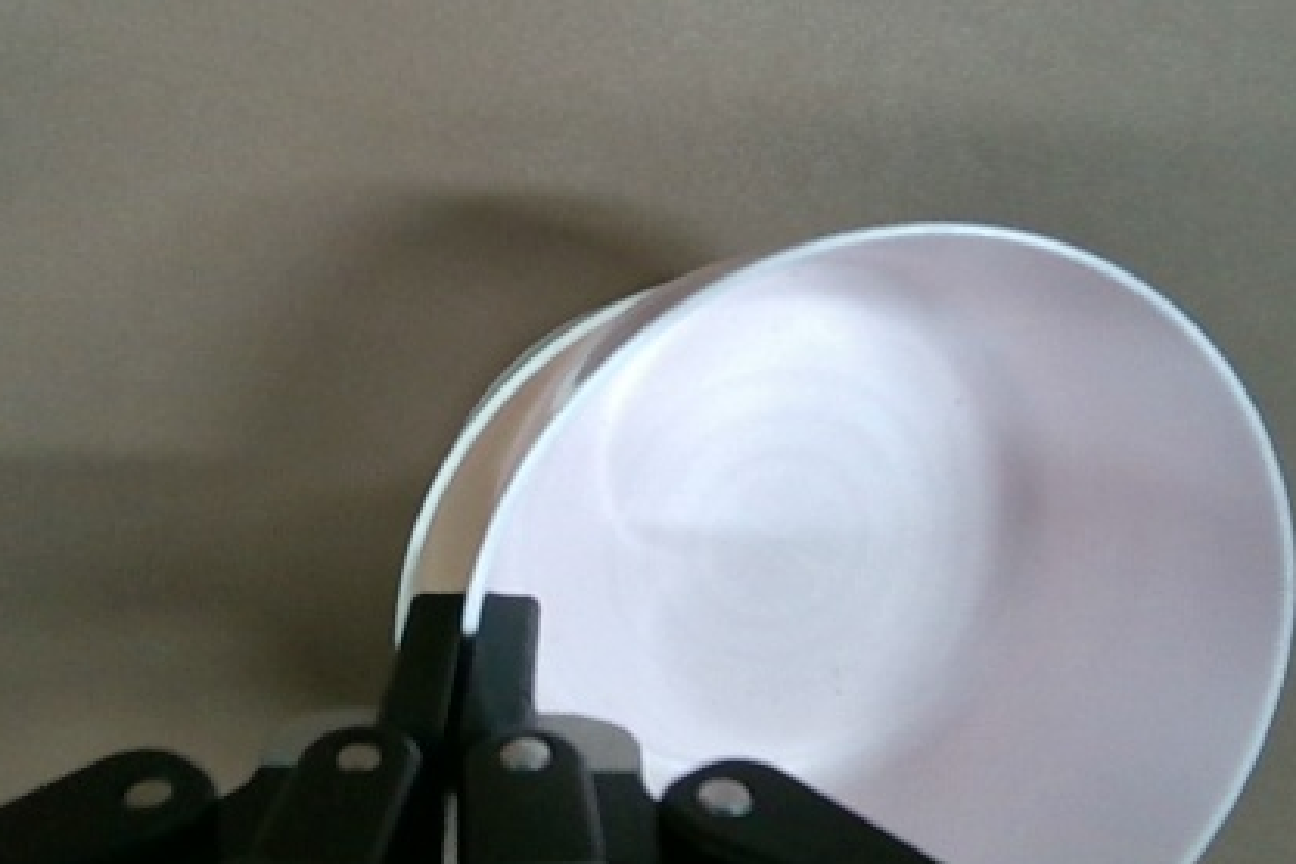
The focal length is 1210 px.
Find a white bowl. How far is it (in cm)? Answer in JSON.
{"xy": [905, 517], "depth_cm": 20.8}
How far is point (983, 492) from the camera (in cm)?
20.5
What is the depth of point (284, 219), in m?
0.213
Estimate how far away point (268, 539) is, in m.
0.221
